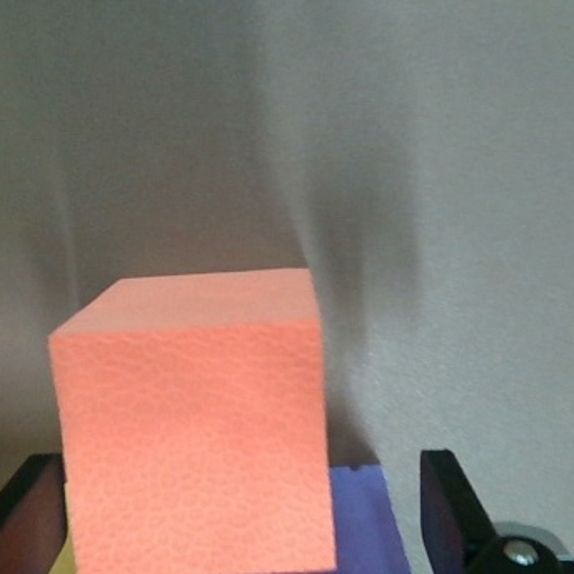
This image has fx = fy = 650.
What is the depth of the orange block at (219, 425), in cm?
13.4
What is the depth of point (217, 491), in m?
0.136
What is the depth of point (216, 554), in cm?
13.7
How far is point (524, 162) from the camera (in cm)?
19.8
